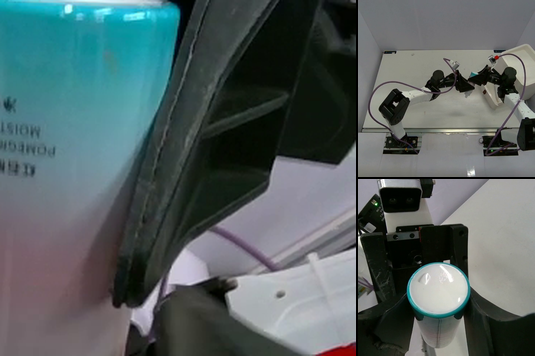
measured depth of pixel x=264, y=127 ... 154 mm
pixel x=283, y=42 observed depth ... 145 mm
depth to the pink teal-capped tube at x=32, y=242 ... 94 mm
